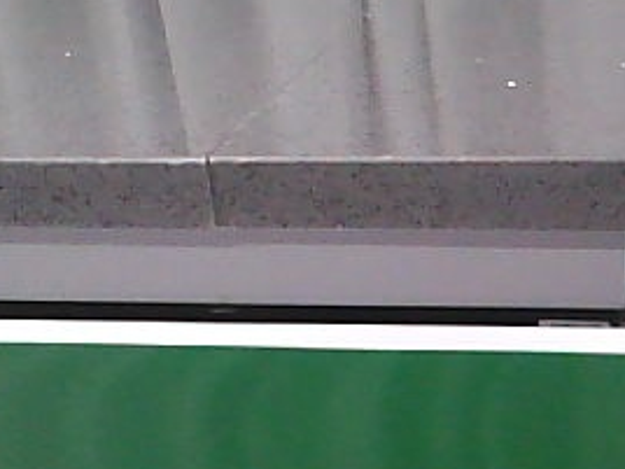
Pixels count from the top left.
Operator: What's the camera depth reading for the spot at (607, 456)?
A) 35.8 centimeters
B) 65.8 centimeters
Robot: A)
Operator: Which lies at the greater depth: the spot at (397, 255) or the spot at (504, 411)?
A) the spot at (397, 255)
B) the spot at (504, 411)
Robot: A)
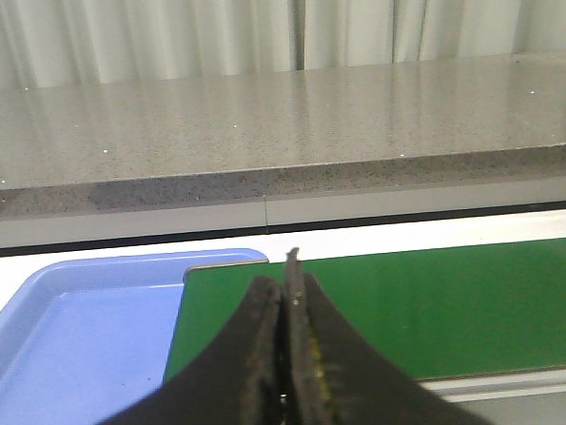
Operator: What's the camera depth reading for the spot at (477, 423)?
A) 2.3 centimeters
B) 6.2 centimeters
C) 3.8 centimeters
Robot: B)
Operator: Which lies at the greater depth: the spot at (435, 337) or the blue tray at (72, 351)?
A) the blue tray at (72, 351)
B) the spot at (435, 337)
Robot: A)
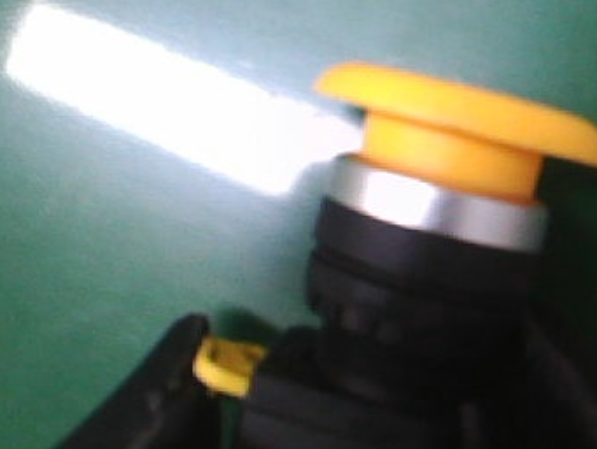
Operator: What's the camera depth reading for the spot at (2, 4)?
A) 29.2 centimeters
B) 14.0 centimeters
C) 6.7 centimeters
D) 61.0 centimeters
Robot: B)
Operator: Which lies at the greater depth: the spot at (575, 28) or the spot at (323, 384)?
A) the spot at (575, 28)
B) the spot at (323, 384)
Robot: A)
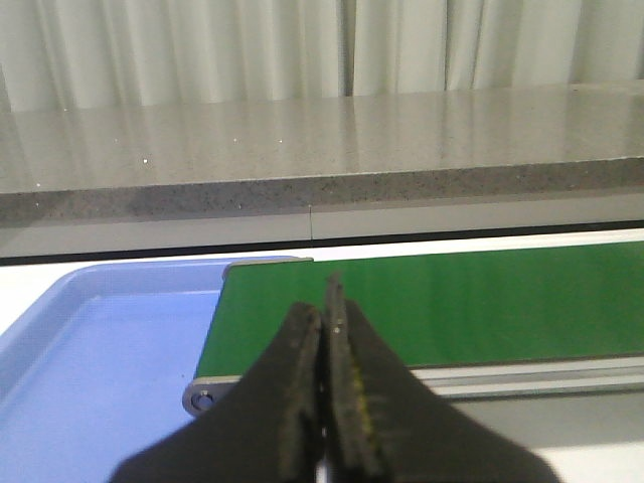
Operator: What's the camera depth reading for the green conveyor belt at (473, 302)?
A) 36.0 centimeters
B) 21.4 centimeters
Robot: A)
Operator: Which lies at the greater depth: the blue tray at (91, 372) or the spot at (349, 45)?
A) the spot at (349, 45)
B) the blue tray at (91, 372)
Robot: A)
